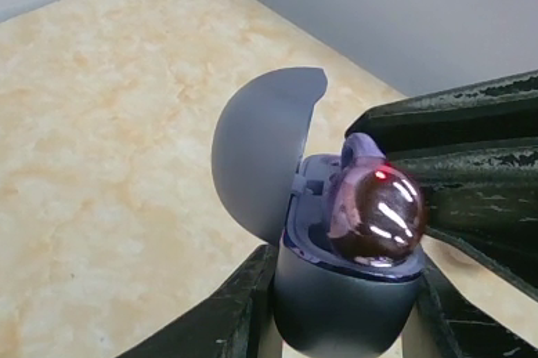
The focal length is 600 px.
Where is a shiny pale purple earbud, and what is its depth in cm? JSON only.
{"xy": [376, 219], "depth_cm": 10.3}
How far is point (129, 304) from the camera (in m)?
0.432
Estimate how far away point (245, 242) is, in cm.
51.1
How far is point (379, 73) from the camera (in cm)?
84.9
